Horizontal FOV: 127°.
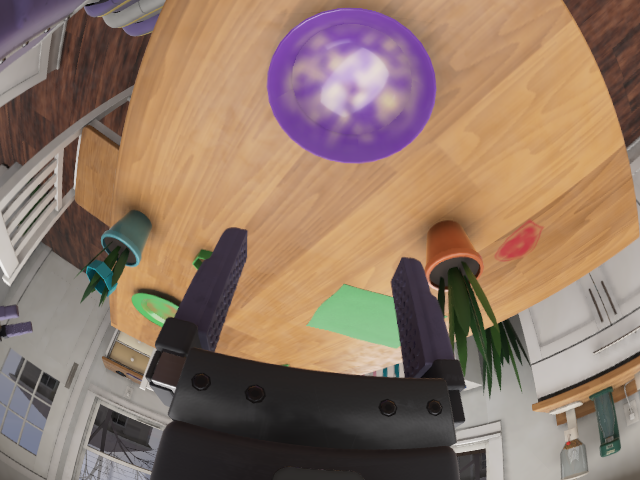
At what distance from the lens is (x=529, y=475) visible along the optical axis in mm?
858

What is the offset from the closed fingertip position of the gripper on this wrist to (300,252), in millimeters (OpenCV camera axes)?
(-34, 13, 348)

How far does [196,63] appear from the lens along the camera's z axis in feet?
0.87

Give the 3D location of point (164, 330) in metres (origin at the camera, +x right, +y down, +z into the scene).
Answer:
(-0.045, 0.026, 0.073)

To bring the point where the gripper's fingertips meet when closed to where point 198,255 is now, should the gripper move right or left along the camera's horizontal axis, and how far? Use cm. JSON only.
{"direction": "left", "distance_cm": 22.1}

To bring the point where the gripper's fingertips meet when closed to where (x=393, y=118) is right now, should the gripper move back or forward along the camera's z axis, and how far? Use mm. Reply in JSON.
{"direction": "forward", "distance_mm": 144}

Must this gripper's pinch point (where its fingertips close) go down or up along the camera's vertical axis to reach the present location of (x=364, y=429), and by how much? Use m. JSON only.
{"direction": "down", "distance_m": 0.035}

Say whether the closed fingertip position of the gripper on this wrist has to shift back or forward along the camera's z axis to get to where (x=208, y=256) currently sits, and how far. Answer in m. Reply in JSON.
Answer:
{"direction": "forward", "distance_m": 0.365}

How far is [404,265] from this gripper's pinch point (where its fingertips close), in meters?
0.04

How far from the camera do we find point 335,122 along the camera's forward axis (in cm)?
29.2

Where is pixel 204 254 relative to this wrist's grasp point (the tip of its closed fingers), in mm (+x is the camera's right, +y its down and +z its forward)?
(-211, 19, 366)

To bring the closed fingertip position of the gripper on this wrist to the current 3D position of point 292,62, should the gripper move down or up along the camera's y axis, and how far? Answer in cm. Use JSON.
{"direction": "up", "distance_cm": 17.6}

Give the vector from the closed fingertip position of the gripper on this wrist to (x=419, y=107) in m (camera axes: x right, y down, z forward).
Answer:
(0.092, -0.132, 0.112)

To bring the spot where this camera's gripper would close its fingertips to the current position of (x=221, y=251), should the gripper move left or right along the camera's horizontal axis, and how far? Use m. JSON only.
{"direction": "left", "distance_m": 0.040}

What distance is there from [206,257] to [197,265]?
4.3 centimetres

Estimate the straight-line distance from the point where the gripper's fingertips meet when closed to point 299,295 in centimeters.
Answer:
45.7

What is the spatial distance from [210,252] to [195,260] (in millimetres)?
33

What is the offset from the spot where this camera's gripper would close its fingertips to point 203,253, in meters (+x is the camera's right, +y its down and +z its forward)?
(-0.213, 0.017, 0.367)

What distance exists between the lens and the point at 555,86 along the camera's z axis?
22.4 cm
